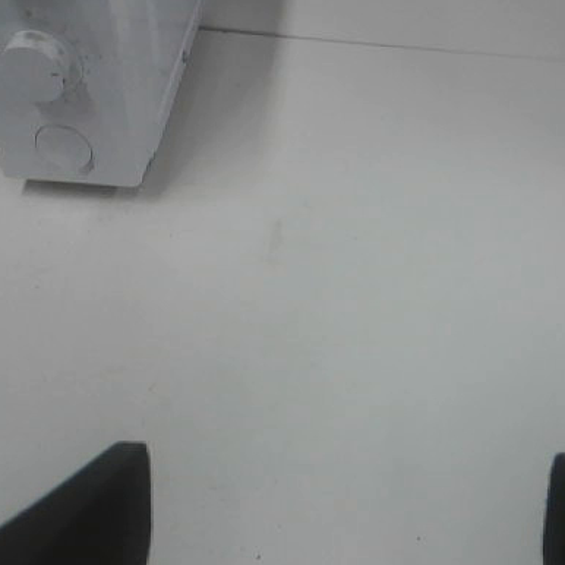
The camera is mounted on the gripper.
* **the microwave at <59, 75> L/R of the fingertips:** left
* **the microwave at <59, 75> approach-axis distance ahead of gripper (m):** 0.35
